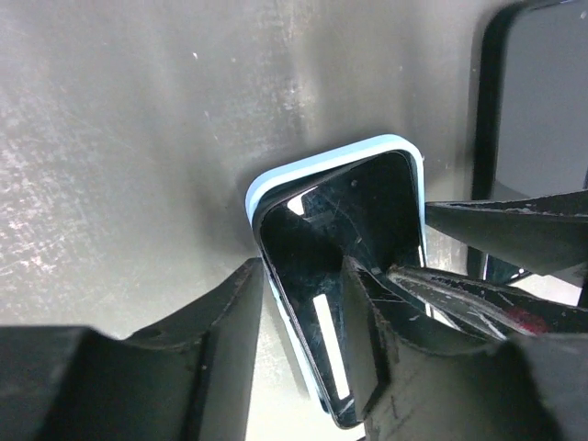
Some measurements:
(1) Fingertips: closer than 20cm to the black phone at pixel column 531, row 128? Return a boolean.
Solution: True
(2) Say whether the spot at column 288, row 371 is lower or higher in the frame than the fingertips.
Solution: Lower
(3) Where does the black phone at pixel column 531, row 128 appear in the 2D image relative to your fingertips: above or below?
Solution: Above
